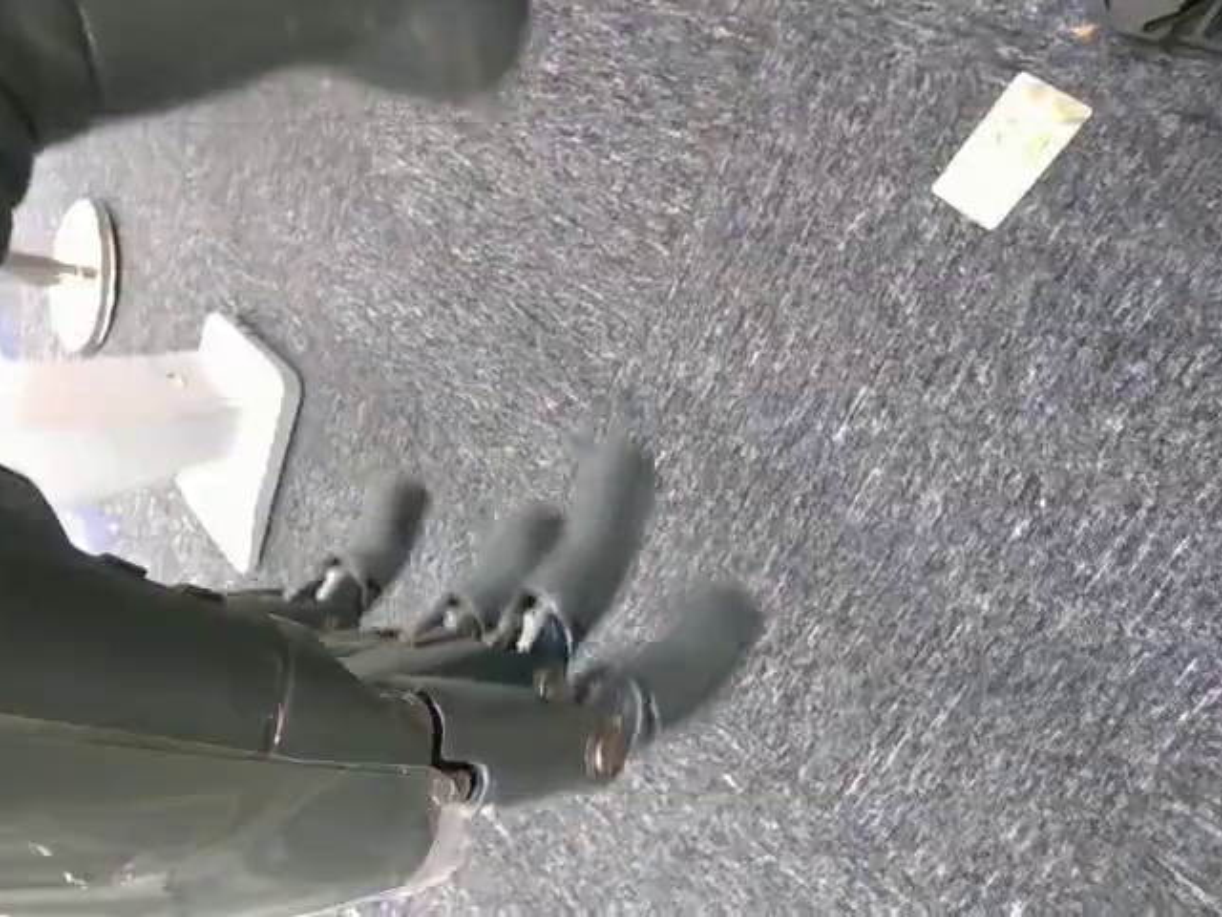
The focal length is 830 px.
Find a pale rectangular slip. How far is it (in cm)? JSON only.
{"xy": [1011, 149], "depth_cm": 55.0}
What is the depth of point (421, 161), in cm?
93.1
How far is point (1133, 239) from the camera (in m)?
0.507
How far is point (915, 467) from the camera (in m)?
0.597
